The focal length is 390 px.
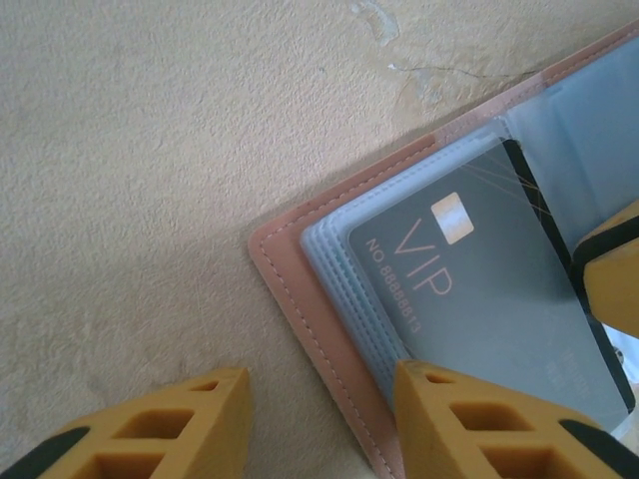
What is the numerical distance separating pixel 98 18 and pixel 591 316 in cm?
15.0

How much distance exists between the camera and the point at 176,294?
9.2 centimetres

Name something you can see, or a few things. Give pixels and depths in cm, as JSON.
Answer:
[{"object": "card holder", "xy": [300, 299], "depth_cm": 9.7}, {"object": "grey VIP credit card", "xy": [479, 309], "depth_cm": 10.1}, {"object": "bench", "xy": [150, 150], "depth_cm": 9.1}]

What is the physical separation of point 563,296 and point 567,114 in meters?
0.06

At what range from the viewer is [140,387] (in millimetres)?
90

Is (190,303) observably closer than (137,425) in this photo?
No

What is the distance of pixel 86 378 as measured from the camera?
0.09 meters

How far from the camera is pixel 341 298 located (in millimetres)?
95

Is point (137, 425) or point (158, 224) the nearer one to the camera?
point (137, 425)

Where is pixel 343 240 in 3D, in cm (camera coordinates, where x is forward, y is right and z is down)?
(9.2, 0.7, 0.1)

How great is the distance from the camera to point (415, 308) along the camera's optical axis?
9.7 cm

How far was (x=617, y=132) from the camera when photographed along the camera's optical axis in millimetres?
122

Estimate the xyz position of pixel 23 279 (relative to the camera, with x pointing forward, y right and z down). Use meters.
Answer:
(0.084, -0.064, 0.009)

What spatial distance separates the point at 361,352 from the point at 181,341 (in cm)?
4.4

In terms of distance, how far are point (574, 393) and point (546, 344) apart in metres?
0.02

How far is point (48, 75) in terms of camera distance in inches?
3.40

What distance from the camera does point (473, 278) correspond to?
0.332 feet
